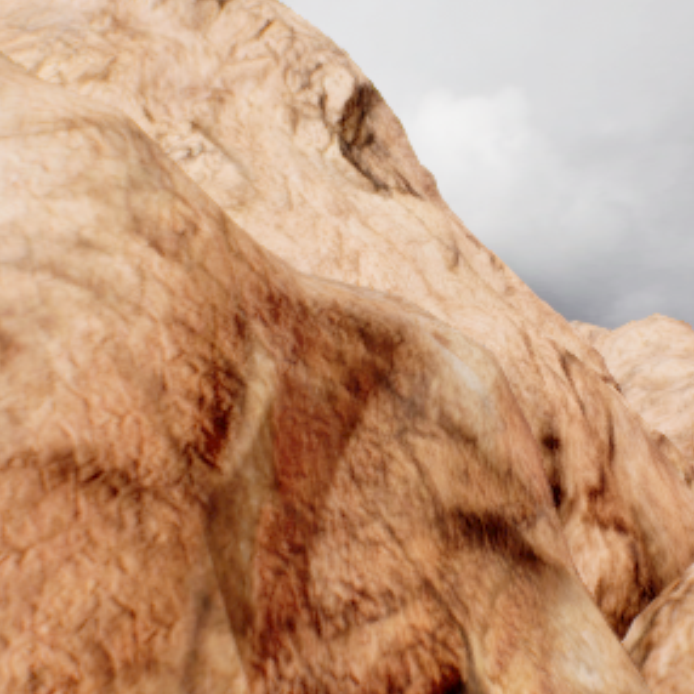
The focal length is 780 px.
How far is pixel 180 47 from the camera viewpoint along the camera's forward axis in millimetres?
14184

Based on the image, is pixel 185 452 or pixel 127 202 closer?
pixel 185 452

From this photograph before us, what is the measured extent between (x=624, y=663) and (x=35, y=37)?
45.6 ft

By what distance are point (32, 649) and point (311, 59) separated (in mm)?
12443

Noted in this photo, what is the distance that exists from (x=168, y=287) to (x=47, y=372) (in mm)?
951

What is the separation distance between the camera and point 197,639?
4.62m

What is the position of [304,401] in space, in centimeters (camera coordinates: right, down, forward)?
(-28, 42, 639)

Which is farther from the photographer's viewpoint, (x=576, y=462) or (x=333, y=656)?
(x=576, y=462)

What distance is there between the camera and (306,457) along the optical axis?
617 cm

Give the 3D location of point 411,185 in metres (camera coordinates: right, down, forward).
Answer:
(1.27, -3.05, 14.53)

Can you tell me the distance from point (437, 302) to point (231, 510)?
7.54 m

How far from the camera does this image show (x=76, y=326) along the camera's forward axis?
16.3 ft

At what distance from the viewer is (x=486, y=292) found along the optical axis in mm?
13463

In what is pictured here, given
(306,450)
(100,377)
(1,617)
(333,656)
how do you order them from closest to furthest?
(1,617)
(100,377)
(333,656)
(306,450)

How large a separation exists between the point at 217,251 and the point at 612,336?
194ft

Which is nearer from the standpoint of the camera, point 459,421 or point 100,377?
point 100,377

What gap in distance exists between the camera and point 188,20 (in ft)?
47.7

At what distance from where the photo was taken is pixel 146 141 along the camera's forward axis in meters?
6.33

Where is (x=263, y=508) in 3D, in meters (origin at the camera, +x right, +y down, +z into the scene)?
(-0.49, 1.03, 5.28)

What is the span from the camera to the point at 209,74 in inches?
557

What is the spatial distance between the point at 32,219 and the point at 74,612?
7.65 ft

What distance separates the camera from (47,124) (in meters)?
5.95

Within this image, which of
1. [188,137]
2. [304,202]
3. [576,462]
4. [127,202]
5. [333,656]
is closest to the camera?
[333,656]
